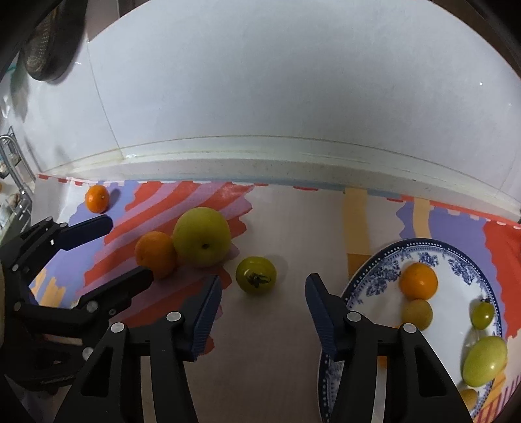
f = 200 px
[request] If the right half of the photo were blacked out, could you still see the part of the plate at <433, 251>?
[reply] no
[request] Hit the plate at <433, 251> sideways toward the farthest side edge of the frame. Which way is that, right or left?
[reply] left
